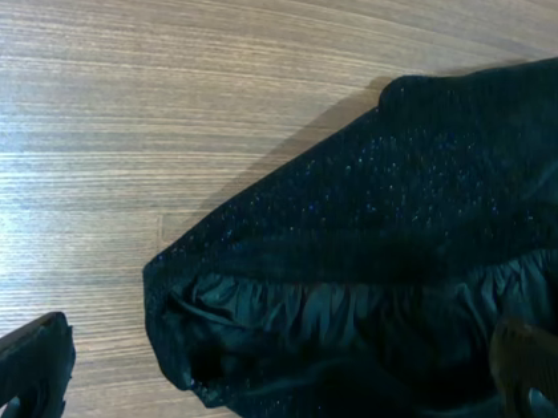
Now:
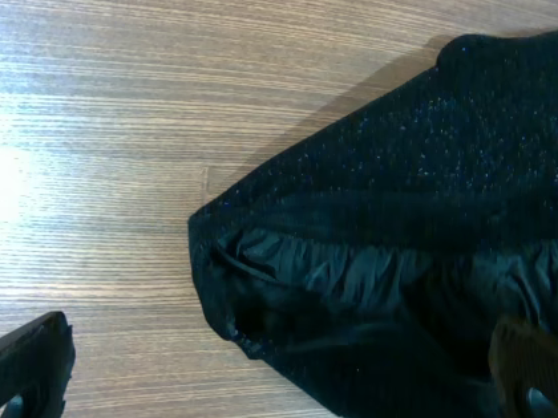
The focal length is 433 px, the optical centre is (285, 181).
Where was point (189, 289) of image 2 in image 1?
[146, 339]
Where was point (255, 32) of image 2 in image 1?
[204, 82]
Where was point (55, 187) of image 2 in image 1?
[5, 245]
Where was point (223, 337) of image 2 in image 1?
[180, 387]
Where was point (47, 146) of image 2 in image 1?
out of view
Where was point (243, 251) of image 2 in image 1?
[200, 296]
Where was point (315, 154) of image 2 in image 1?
[266, 197]
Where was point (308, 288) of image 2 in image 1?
[267, 329]
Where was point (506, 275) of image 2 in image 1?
[454, 302]
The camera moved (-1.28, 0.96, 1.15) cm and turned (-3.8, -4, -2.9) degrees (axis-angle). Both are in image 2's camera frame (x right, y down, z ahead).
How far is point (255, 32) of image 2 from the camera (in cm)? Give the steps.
Match in image 1: (204, 82)
Lens distortion: small
Without the rotation = (204, 82) rotated by (3.8, 4, 2.9) degrees = (240, 49)
Disparity in y = 49 - 32 = 17 px
Pixels from centre = 49 - 181 = -132 px
Depth = (focal length × move down - pixels from centre × move ahead) / disparity = (433 × 0.96 - (-132) × 1.15) / 17 = (415.68 - (-151.8)) / 17 = 567.48 / 17 = 33.4 cm
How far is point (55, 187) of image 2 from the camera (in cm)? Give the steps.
Match in image 1: (5, 245)
Lens distortion: small
Without the rotation = (5, 245) rotated by (3.8, 4, 2.9) degrees = (46, 201)
Disparity in y = 201 - 187 = 14 px
Pixels from centre = 201 - 181 = 20 px
Depth = (focal length × move down - pixels from centre × move ahead) / disparity = (433 × 0.96 - 20 × 1.15) / 14 = (415.68 - 23) / 14 = 392.68 / 14 = 28.0 cm
